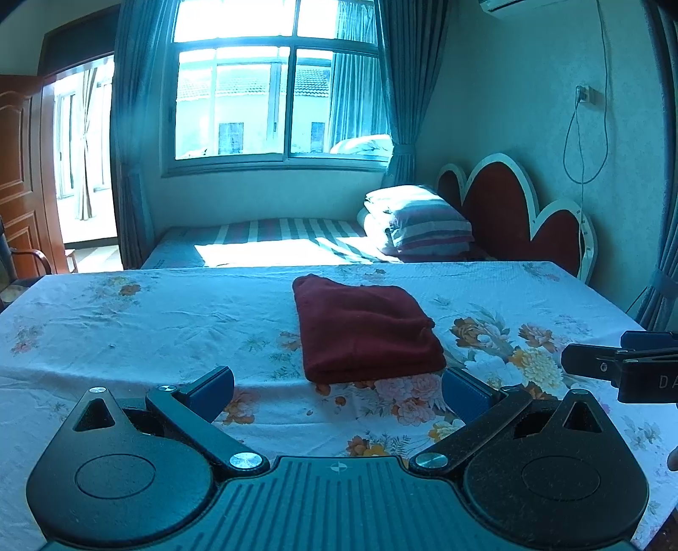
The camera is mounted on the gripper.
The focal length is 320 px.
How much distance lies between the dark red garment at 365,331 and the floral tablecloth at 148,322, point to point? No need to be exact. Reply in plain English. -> About 0.4 m.
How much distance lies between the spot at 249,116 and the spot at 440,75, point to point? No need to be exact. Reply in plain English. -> About 1.4 m.
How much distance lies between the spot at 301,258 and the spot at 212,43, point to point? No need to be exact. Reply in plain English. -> About 1.7 m.
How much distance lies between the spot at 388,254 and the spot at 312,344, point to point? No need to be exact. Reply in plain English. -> About 1.3 m.
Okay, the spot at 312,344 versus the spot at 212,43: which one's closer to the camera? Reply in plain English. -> It looks like the spot at 312,344 is nearer.
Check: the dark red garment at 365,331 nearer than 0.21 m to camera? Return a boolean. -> false
